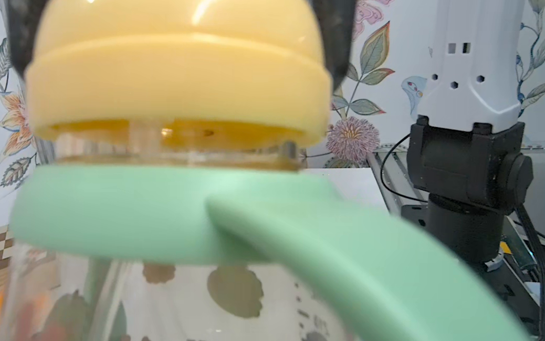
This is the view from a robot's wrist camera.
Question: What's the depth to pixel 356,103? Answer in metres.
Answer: ~0.706 m

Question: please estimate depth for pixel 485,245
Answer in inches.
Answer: ~16.1 in

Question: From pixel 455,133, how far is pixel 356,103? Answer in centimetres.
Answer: ~34.6 cm

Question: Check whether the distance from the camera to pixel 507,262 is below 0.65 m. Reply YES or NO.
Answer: YES

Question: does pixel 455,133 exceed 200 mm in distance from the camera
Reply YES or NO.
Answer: YES

